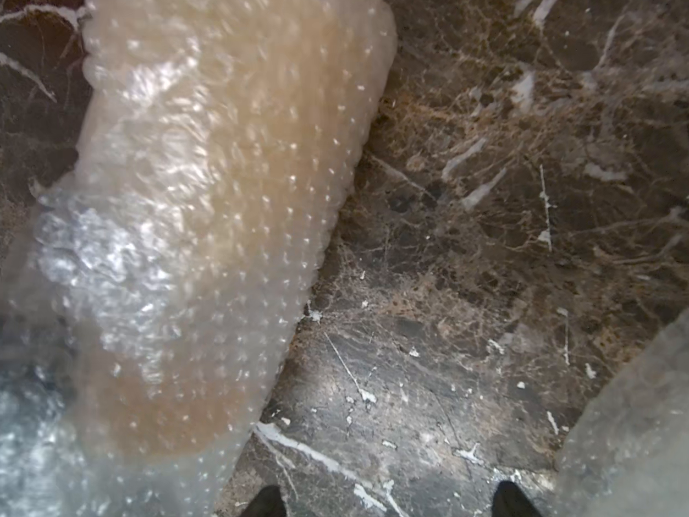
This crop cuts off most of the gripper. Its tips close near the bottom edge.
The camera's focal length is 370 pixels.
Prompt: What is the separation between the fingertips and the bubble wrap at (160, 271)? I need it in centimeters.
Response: about 9.4 centimeters

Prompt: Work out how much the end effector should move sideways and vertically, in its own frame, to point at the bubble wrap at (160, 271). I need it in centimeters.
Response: left: 7.2 centimeters, up: 4.1 centimeters

